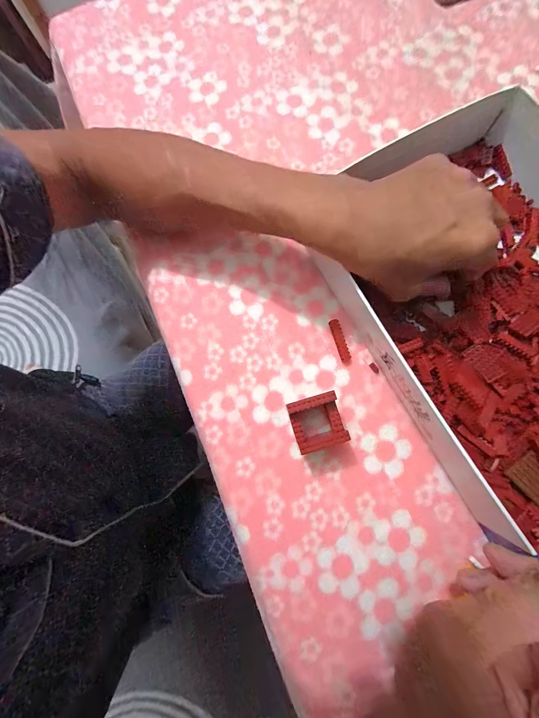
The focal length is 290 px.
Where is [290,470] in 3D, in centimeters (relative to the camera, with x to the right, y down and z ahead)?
(1.8, 9.8, 25.4)

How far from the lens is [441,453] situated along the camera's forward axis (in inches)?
9.97

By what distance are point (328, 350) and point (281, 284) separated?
8.1 cm

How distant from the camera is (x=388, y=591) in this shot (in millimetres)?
236

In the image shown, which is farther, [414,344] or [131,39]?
[131,39]

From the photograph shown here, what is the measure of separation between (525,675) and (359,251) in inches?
9.40

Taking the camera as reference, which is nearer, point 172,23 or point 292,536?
point 292,536

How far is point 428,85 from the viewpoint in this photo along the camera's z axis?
1.096 ft

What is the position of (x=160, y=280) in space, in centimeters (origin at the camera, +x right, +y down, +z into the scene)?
(-10.9, -7.9, 29.0)

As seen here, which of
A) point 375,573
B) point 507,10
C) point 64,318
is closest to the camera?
point 375,573

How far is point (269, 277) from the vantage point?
291 millimetres

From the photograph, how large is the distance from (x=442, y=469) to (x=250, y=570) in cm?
18.6

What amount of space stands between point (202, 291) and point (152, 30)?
0.35 metres

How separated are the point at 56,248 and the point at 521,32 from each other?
0.73 meters

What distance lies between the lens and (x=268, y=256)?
29.2cm

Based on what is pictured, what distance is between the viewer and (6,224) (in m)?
0.20

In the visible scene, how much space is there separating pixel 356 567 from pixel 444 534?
3.12 inches

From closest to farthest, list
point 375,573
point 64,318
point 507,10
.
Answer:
point 375,573 < point 507,10 < point 64,318

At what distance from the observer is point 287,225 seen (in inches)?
8.10

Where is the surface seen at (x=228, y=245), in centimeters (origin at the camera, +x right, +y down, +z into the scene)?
(-4.1, -11.5, 29.3)

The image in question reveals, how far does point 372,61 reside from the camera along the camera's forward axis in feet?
1.12

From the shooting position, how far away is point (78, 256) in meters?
0.54

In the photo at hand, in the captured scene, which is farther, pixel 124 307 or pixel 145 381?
pixel 124 307
